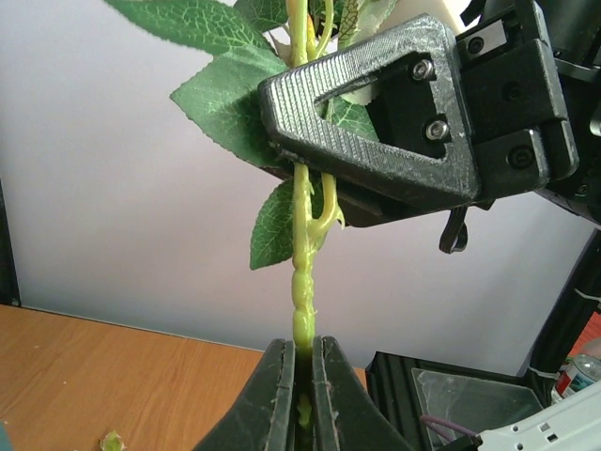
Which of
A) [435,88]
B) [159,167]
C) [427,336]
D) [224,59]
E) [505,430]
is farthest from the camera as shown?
[427,336]

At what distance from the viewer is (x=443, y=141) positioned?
12.2 cm

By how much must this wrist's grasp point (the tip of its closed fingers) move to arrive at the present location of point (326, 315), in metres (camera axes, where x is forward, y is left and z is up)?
(0.582, -0.052, -0.128)

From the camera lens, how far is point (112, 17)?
51.6 cm

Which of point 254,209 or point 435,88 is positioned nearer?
point 435,88

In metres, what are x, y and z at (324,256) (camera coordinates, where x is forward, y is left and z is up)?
(0.632, -0.046, -0.052)

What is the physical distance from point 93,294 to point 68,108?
34.5 cm

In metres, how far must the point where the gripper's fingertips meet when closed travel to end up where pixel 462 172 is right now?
0.08

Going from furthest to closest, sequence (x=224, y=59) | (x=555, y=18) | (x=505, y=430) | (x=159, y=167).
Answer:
(x=159, y=167) → (x=505, y=430) → (x=555, y=18) → (x=224, y=59)

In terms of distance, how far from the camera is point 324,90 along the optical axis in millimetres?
101

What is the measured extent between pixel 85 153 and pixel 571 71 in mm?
638

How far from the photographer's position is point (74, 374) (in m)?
0.55

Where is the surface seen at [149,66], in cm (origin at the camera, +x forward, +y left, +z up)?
(53.7, 21.8, 23.6)

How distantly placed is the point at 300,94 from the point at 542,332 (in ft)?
2.40

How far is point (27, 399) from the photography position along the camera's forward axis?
504 mm

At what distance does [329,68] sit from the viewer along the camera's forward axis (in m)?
0.10

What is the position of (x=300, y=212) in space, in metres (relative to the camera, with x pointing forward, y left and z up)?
(0.098, -0.001, 0.004)

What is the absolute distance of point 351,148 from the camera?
0.10 m

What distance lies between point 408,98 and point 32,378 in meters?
0.65

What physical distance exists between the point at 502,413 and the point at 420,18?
2.267 feet

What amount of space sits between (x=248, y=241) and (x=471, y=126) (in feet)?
1.73

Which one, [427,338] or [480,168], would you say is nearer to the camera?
[480,168]

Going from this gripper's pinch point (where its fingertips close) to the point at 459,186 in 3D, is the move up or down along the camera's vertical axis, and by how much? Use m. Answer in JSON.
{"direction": "up", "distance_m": 0.048}

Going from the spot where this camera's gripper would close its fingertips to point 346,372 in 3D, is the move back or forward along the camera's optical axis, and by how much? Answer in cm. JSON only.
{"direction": "back", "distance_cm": 2.4}

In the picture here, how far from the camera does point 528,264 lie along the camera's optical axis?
0.61 metres

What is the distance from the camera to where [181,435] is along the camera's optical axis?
1.618 ft

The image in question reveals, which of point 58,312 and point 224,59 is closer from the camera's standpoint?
point 224,59
